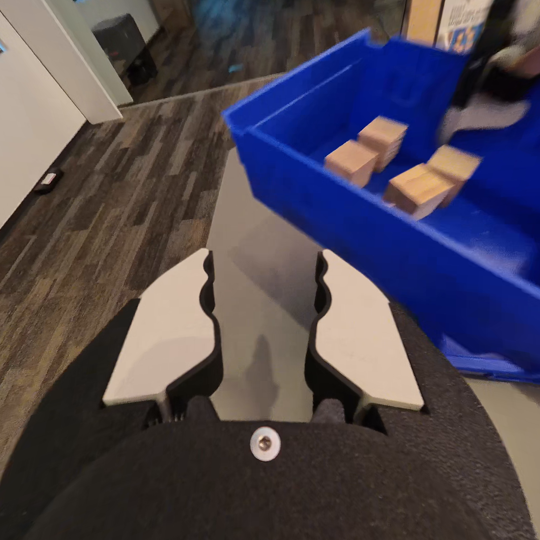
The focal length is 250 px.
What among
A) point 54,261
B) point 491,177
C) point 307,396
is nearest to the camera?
point 491,177

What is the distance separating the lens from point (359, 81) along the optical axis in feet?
1.037

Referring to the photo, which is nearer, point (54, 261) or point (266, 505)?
point (266, 505)

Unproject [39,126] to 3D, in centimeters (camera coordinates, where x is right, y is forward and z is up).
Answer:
(-209.5, 226.7, 131.1)

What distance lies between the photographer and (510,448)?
29.6 cm

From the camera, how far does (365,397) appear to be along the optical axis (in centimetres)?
6.3

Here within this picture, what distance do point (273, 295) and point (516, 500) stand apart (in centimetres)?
40.5

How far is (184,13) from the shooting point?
12.776 feet

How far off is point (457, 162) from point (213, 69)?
11.704 feet

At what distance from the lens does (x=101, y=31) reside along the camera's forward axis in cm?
265.2

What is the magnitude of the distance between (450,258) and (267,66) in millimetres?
3307

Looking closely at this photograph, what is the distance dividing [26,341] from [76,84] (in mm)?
2503

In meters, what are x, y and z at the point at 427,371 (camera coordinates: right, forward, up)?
(0.043, 0.069, -0.027)

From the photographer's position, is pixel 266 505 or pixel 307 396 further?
pixel 307 396

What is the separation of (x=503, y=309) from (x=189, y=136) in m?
2.533

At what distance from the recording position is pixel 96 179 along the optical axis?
2163 millimetres

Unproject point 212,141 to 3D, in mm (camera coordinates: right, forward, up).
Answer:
(-482, 2097, 1076)

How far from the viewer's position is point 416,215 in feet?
0.818

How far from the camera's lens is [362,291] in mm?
98

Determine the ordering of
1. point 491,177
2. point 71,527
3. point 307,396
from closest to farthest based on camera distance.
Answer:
point 71,527 → point 491,177 → point 307,396

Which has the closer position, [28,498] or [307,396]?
[28,498]

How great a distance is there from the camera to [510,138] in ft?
0.788

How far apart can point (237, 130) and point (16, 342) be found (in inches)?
74.88
